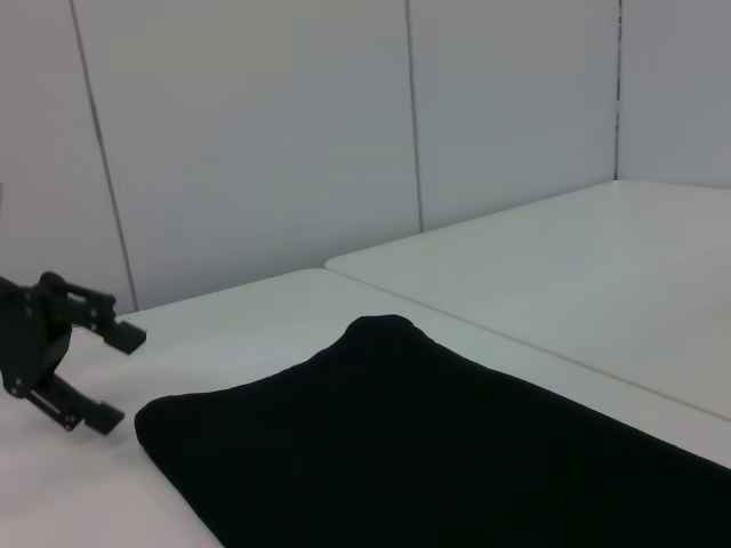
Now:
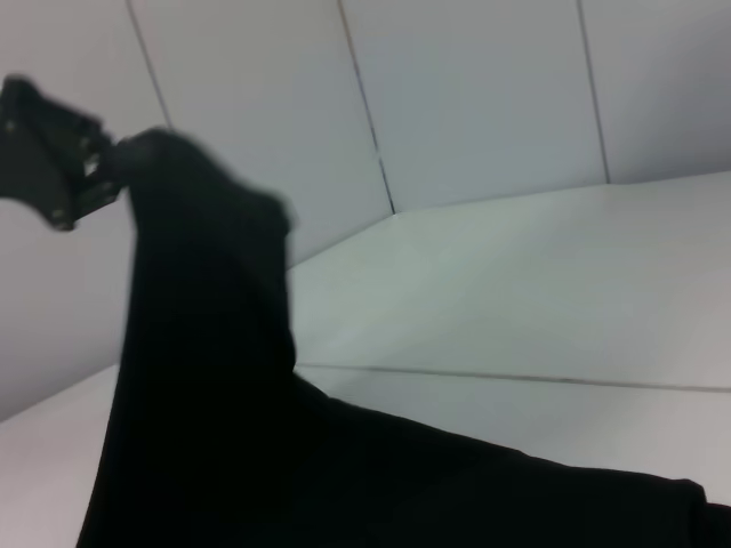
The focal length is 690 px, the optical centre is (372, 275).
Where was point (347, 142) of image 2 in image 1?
[587, 88]
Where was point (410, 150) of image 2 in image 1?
[657, 112]
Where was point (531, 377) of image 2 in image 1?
out of view
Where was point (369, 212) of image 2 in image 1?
[588, 171]
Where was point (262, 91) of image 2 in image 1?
[511, 16]
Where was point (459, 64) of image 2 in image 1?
out of view
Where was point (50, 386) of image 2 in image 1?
[240, 274]
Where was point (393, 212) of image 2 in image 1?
[614, 178]
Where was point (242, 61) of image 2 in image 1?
out of view
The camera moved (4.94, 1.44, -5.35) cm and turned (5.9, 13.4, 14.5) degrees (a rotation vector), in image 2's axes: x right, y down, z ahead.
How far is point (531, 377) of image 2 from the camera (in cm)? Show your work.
Same point in image 1: out of view, so can't triangulate
Depth ≈ 50.7 cm
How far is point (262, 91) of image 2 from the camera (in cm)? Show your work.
Same point in image 1: (511, 16)
Lens distortion: small
With the camera's turn undone = (511, 16) rotated by (-5.9, -13.4, -14.5) degrees = (290, 91)
Shift in x = 290 − 262 = 28 px
Pixels from centre = 290 − 372 = -82 px
Depth = (focal length × move right − pixels from centre × move ahead) / shift = (690 × 4.94 − (-82) × (-5.35)) / 28 = (3408.6 − 438.7) / 28 = 2969.9 / 28 = 106.1 cm
